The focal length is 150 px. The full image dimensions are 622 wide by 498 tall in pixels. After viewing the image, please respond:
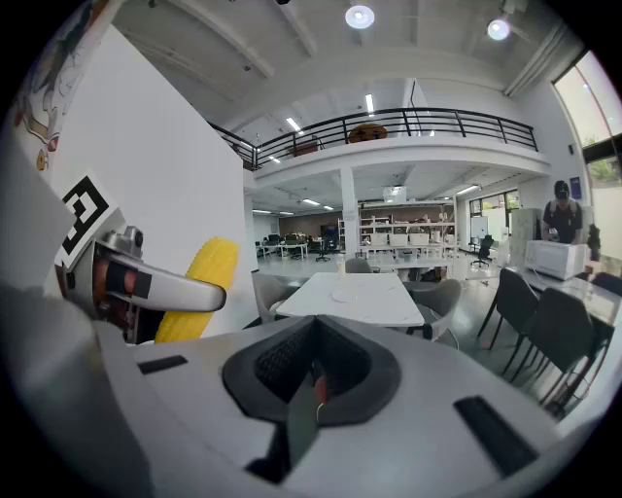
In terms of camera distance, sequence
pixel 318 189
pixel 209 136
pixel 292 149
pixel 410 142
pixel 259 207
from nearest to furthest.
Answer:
pixel 209 136, pixel 410 142, pixel 292 149, pixel 318 189, pixel 259 207

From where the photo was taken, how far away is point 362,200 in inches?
239.49

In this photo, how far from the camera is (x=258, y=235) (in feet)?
19.035

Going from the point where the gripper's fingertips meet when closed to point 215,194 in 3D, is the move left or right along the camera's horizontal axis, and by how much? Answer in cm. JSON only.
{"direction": "left", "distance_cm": 91.1}

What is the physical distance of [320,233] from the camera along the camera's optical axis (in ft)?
21.353

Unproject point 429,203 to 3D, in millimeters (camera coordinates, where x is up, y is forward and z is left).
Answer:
(780, 2303, -2142)

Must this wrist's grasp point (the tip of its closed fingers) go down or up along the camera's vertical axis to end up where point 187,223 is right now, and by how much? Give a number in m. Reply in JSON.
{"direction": "up", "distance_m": 0.217}

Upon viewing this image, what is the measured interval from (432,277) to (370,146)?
284.3 cm

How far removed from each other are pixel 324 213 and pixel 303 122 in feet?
13.165

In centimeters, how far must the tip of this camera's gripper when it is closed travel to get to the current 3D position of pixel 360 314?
62.3

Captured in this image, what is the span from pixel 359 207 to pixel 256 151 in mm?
3382

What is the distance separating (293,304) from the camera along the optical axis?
0.759 meters

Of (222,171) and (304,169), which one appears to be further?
(304,169)

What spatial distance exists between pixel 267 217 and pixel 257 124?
3.874 meters

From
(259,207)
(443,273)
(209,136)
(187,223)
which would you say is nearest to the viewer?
(187,223)

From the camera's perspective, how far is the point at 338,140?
2859mm

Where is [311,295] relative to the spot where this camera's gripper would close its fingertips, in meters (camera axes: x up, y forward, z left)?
(-0.256, 0.769, 0.017)

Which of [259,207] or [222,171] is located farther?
[259,207]

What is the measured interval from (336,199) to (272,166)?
3384 millimetres

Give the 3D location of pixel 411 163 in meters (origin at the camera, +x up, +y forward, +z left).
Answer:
(1.574, 2.325, -1.862)

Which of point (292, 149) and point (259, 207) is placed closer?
point (292, 149)

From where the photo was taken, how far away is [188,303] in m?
0.093

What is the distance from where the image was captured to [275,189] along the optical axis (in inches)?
184.83

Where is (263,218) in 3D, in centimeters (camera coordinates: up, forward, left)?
(114.1, 598.8, 219.1)

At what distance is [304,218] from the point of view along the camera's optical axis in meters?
6.519

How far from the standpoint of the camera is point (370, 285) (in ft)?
3.096

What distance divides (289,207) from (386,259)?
4.569m
